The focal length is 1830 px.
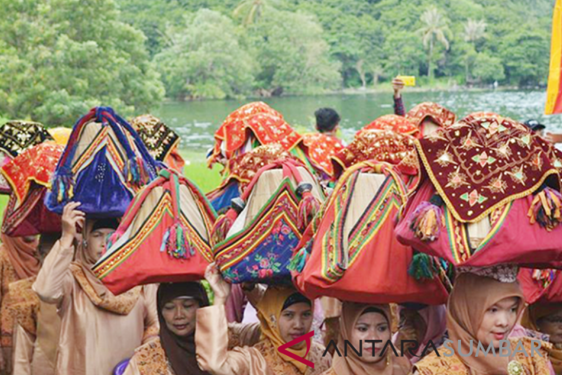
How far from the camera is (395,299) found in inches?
271

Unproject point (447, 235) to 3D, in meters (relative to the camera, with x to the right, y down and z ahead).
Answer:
(0.56, 0.16, 6.15)

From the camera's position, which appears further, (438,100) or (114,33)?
(438,100)

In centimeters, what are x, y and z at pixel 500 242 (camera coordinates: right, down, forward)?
(72, 18, 603)

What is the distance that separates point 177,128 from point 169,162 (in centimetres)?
3684

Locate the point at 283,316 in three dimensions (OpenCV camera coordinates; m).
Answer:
(0.01, 0.56, 7.91)

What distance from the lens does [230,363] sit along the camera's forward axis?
7.58m

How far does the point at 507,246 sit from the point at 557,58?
22.0ft

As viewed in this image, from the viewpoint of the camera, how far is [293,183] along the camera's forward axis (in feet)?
26.5

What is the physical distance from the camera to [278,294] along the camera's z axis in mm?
7907

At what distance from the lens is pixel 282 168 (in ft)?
27.0

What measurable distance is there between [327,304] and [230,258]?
2460 millimetres

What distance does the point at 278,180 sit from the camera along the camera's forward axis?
814 centimetres

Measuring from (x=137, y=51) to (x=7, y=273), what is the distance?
84.9 ft

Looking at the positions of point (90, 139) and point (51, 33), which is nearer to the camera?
point (90, 139)

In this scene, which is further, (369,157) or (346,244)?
(369,157)

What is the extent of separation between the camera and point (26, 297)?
10490 mm

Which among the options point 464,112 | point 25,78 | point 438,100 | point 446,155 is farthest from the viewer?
point 438,100

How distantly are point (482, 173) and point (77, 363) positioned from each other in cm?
371

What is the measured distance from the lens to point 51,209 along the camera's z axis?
9284mm

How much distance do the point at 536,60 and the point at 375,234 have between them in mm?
62245

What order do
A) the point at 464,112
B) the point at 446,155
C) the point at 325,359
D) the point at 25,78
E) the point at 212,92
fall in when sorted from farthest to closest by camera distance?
the point at 212,92 > the point at 464,112 > the point at 25,78 > the point at 325,359 > the point at 446,155

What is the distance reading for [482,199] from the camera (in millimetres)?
6187
